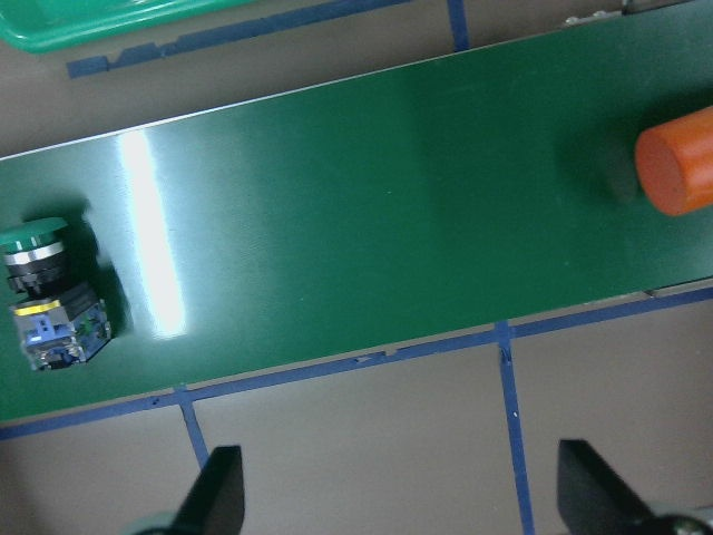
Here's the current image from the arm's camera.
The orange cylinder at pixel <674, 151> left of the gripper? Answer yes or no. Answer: No
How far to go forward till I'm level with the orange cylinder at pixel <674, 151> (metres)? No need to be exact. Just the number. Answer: 0.10
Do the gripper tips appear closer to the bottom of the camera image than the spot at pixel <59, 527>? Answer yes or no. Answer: No
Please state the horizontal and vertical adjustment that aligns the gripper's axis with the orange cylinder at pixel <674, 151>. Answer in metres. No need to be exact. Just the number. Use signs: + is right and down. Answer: 0.14, -0.10
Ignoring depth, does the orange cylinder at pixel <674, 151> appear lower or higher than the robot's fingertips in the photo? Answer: Higher
